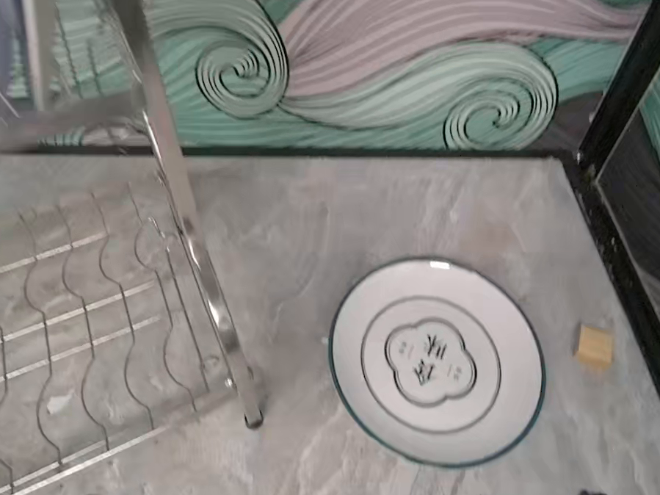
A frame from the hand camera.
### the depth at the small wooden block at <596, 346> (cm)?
Estimated at 47.2 cm.

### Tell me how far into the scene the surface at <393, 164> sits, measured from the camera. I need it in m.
Its depth is about 0.636 m.

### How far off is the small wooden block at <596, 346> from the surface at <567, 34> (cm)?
That's roughly 33.7 cm.

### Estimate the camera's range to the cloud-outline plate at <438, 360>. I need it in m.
0.472 m.

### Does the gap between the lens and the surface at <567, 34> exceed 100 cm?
nope

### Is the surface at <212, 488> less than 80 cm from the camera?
yep

